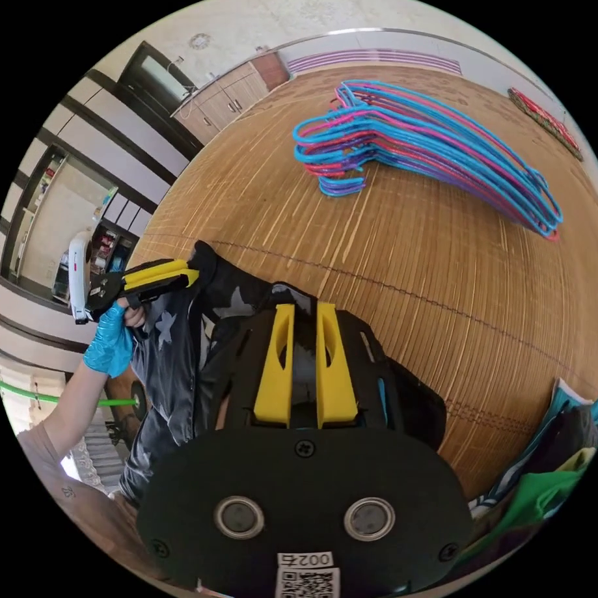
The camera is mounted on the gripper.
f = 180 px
range to point (x=343, y=150) - 8.8 inches
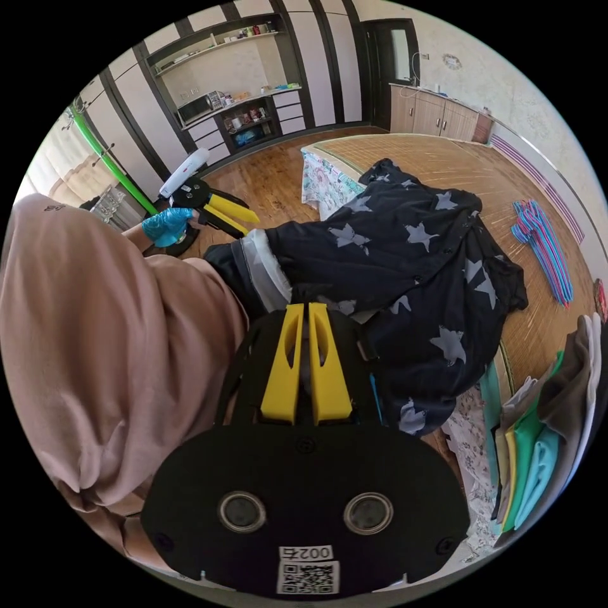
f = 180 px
range to point (x=179, y=328) - 8.2 inches
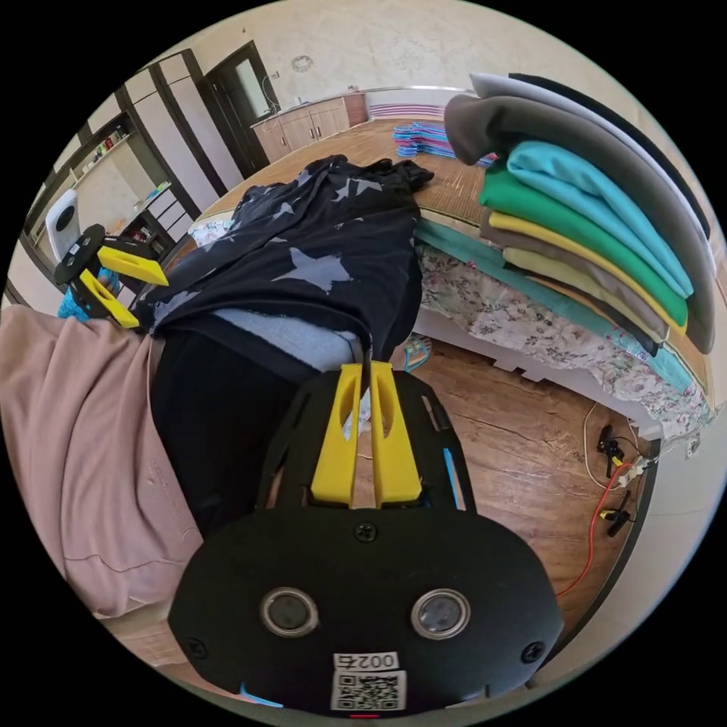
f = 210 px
range to point (x=447, y=335) - 40.1 inches
